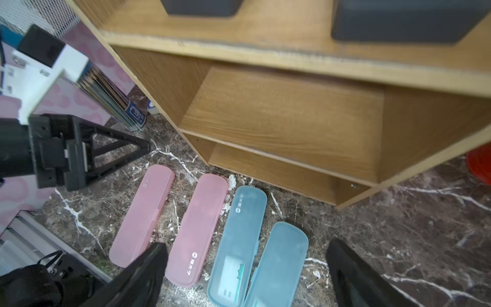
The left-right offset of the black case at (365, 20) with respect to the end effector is 6.6 centimeters right.
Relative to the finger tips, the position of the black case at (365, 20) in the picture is higher.
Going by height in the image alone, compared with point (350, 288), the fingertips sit higher.
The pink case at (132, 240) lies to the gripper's left.
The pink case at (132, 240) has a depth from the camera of 38.4 centimeters.
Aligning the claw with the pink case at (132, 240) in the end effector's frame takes 25.0 centimeters left and 24.4 centimeters down.
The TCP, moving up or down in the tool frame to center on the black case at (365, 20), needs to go 10.7 centimeters up.
